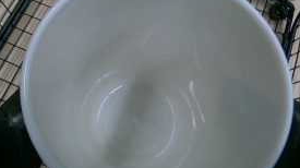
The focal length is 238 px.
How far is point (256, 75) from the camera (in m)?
0.068
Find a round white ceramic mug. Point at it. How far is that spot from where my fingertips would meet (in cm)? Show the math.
Where the fingertips would meet: pixel (142, 85), depth ≈ 11.4 cm
Round white ceramic mug: pixel (153, 80), depth ≈ 10.9 cm
Forward = object depth − fingertip depth = 10.9 − 11.4 = -0.5 cm
Right of the fingertips ≈ 0.5 cm
Down from the fingertips ≈ -0.3 cm
Straight-line distance = √(forward² + right² + down²) = √((-0.5)² + 0.5² + (-0.3)²) = 0.8 cm
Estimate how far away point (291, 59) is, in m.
0.191
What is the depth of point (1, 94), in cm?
17.1
